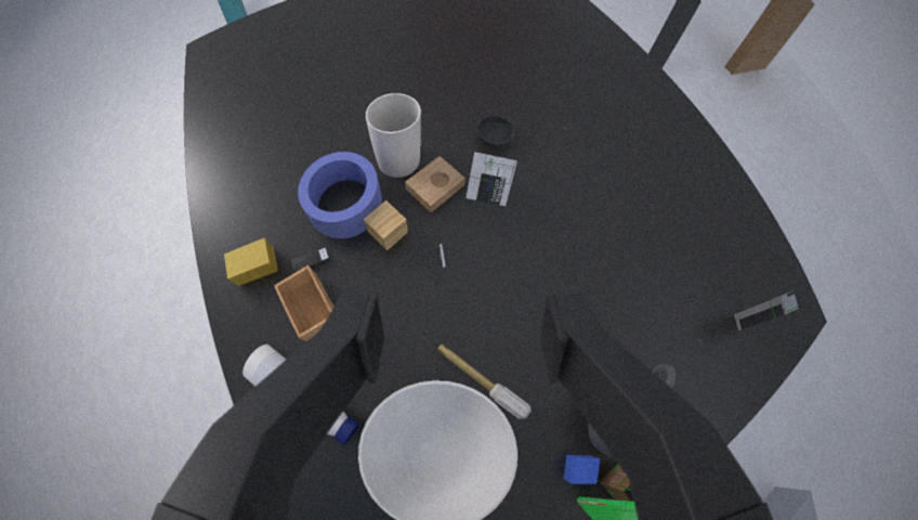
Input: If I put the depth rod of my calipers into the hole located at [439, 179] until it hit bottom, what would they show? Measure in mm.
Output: 8
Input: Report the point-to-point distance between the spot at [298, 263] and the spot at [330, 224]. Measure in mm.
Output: 69
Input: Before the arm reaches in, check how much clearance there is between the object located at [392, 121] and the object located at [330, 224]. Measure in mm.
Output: 16
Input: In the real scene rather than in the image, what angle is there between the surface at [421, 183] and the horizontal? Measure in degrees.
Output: 0
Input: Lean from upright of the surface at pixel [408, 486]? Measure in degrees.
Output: 54
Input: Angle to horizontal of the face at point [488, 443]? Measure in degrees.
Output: 41
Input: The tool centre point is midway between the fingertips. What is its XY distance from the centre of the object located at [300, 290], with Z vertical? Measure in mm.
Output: 175
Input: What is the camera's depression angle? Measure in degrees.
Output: 69
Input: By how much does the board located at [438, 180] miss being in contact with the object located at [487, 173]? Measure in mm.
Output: 6
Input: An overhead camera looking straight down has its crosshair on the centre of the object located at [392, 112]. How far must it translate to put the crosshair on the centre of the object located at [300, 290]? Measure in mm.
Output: 236
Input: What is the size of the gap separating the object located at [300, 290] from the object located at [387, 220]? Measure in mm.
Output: 86
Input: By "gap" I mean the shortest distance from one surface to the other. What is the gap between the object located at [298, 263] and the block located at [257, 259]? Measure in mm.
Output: 22
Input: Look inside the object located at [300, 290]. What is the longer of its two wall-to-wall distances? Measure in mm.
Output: 65
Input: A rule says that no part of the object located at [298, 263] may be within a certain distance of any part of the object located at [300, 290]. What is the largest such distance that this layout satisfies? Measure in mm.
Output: 11
